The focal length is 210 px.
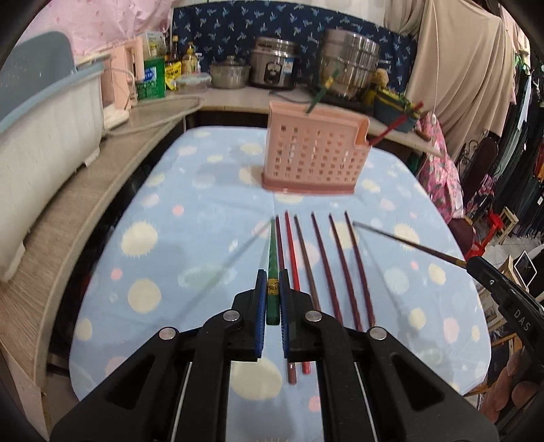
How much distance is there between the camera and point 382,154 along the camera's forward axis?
0.579m

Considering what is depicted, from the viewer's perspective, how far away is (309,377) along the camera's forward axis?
0.572ft

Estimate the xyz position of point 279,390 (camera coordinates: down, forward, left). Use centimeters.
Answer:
(17.5, 16.2, -0.7)

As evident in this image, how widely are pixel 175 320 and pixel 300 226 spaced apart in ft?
0.729

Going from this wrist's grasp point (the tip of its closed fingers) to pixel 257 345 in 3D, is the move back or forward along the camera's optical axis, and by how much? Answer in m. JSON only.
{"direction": "back", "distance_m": 0.068}

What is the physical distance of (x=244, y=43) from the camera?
0.847 metres

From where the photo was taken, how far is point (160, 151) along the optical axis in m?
0.443

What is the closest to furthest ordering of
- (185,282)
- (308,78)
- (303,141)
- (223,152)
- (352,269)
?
(185,282) → (352,269) → (303,141) → (223,152) → (308,78)

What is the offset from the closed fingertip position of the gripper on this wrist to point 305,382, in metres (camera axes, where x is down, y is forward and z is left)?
(0.136, 0.039, -0.035)

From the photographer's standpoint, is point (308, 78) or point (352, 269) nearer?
point (352, 269)

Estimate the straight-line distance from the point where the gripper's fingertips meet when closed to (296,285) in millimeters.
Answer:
131

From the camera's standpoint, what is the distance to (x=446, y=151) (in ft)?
2.610

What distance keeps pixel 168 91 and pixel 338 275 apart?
0.990 metres

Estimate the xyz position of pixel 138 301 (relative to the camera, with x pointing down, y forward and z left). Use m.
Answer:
(0.099, 0.204, 0.165)

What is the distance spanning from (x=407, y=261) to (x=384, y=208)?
12.6cm

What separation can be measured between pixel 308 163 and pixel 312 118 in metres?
0.080

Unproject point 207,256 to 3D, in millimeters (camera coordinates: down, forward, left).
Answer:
(48, 265, 86)

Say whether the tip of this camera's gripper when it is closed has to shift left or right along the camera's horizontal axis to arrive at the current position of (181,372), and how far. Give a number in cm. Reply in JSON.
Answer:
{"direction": "left", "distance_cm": 3.1}

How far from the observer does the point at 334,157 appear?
33.1cm

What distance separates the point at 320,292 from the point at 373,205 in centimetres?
22.8

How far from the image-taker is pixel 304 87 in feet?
3.354

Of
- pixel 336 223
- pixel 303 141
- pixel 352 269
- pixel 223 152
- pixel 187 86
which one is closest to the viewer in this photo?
pixel 352 269

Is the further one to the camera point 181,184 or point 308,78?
point 308,78

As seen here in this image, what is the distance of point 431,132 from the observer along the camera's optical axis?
2.718 feet

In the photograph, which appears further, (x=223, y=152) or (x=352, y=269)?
(x=223, y=152)

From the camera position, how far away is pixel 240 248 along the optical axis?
28.0cm

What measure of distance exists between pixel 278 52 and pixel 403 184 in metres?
0.752
